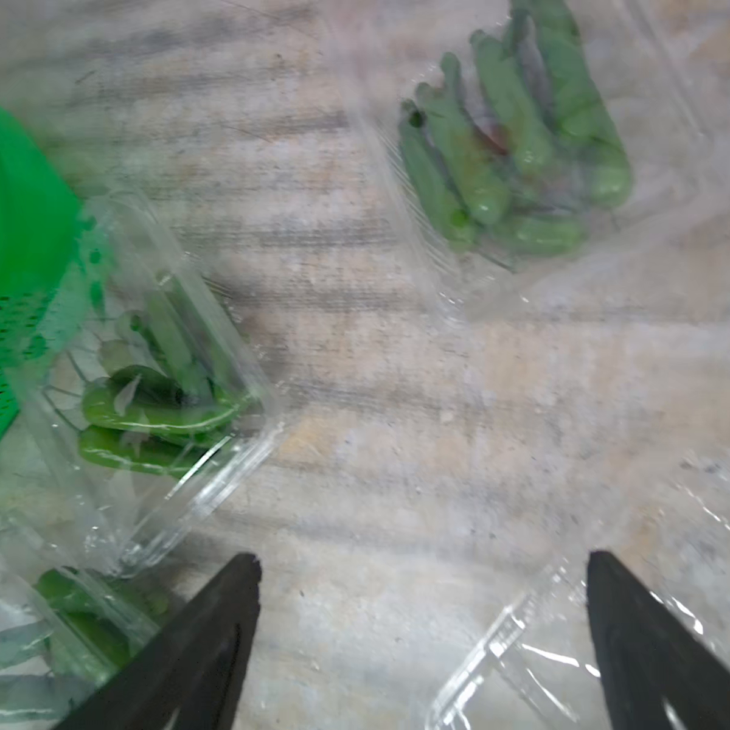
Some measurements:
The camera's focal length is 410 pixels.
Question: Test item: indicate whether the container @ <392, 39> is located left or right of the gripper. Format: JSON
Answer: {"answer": "left"}

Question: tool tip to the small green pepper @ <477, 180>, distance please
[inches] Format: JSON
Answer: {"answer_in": 6.7}

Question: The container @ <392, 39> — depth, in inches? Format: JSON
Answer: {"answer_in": 10.5}

